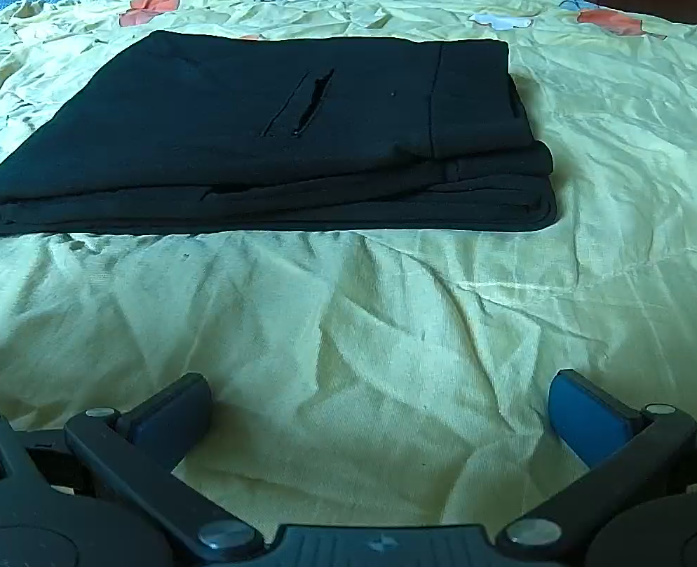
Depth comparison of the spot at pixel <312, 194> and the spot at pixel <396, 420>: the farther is the spot at pixel <312, 194>.
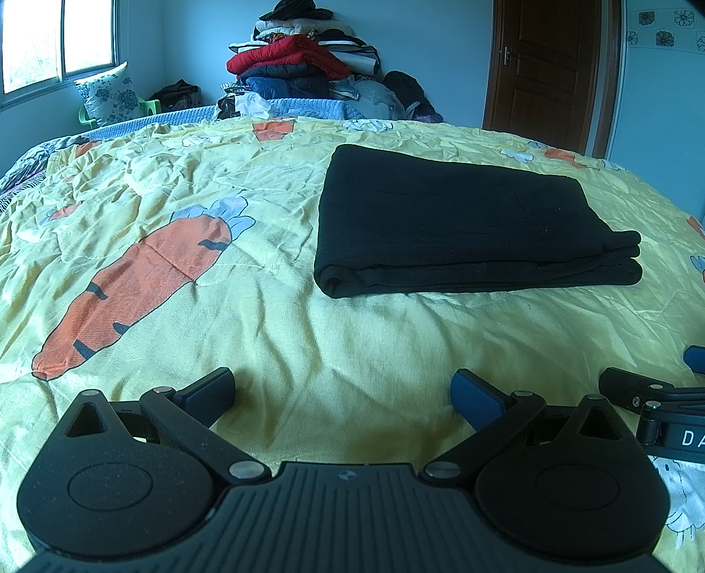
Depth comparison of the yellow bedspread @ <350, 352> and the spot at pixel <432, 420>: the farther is the yellow bedspread @ <350, 352>.
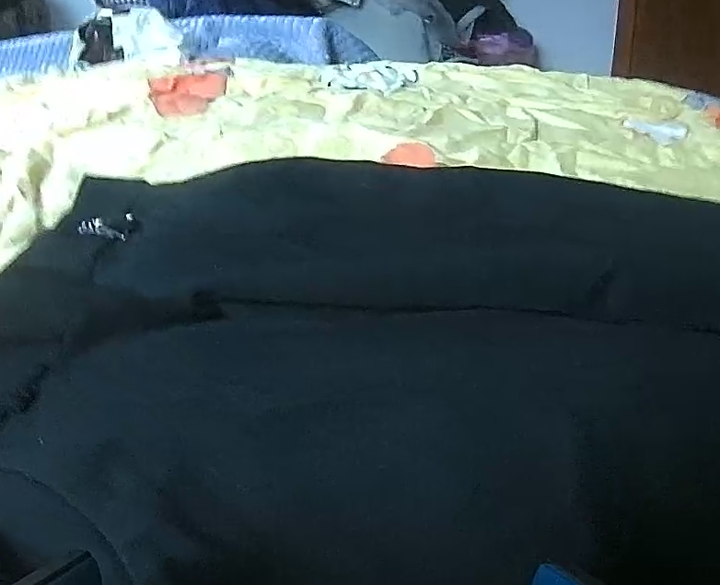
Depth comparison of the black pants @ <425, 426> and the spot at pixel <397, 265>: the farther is the spot at pixel <397, 265>.
